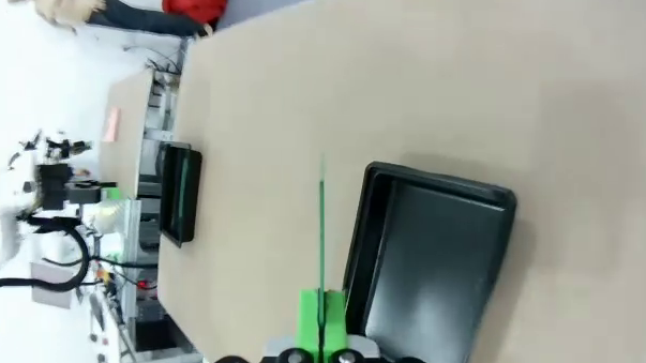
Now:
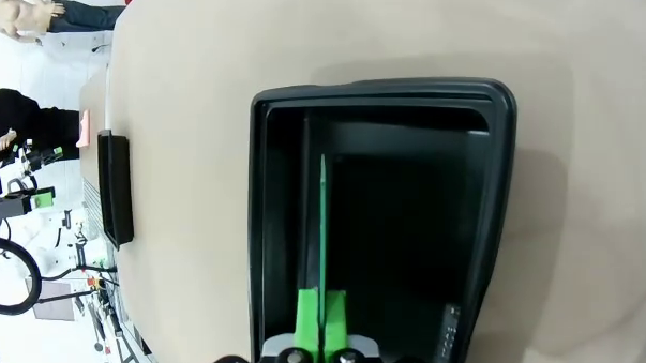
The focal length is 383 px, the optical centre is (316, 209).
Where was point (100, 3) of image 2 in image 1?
[139, 5]
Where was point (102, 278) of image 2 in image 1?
[113, 272]
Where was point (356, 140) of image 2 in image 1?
[426, 201]
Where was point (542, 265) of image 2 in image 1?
[520, 278]
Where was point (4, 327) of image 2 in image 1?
[0, 303]
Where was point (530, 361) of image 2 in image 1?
[511, 329]
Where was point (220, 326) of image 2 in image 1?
[287, 314]
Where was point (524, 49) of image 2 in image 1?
[526, 171]
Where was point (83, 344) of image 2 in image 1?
[74, 332]
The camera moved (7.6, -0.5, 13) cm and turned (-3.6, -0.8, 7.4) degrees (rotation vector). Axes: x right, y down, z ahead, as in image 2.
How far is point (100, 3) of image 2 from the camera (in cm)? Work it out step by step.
Match in image 1: (139, 5)
Lens distortion: too large to triangulate
Estimated depth ≈ 254.6 cm
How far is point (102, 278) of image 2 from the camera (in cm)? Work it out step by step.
Match in image 1: (113, 272)
Lens distortion: too large to triangulate
Estimated depth ≈ 161.0 cm
